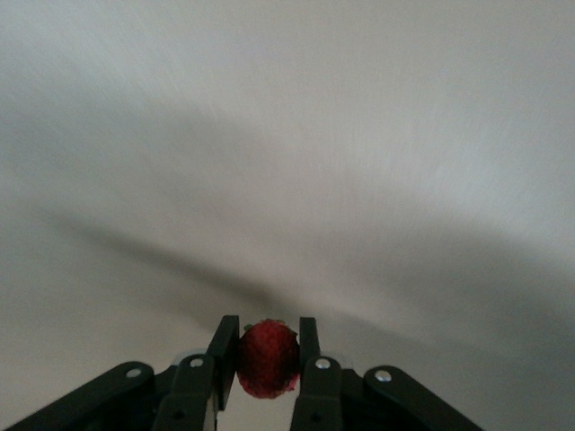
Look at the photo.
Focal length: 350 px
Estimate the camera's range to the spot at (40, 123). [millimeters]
About 176 mm

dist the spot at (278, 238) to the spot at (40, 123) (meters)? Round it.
About 0.13 m

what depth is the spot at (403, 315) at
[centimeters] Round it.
About 20 cm

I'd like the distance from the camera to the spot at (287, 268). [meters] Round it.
About 0.19 m

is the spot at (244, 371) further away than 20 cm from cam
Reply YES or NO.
NO

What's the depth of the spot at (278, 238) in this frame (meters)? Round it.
About 0.19 m

